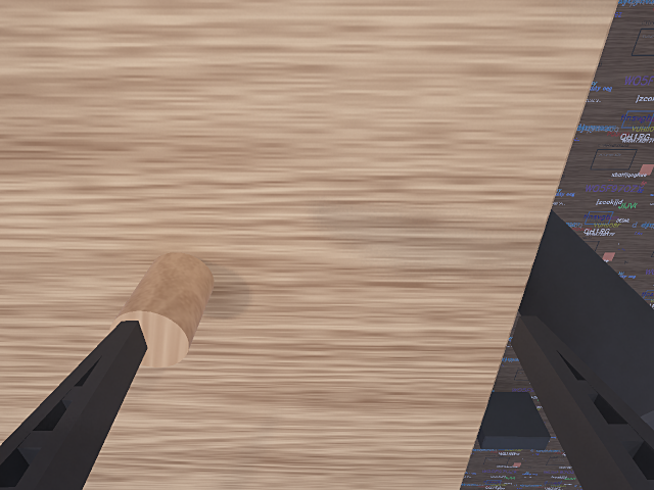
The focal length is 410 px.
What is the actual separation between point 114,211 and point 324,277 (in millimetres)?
109

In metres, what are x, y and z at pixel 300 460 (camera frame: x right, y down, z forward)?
(-0.020, 0.163, 0.307)

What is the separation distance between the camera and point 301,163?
0.602 ft

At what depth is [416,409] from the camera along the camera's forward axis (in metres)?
0.27

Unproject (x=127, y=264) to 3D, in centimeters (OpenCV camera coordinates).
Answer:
(-10.5, 1.0, 21.4)

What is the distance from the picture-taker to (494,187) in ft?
0.62

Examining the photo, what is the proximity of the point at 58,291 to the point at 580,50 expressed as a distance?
27.4 centimetres

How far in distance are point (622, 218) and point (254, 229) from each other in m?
1.38

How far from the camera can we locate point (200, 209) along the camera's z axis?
0.644 feet

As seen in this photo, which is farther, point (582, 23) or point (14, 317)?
point (14, 317)

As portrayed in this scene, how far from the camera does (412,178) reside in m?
0.19

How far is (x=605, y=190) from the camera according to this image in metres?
1.17

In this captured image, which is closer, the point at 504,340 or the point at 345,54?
the point at 345,54

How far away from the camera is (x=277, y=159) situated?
0.18 m

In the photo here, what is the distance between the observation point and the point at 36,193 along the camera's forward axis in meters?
0.19

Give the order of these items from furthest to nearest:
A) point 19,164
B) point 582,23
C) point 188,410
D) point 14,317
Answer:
point 188,410
point 14,317
point 19,164
point 582,23

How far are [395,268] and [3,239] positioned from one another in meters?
0.20
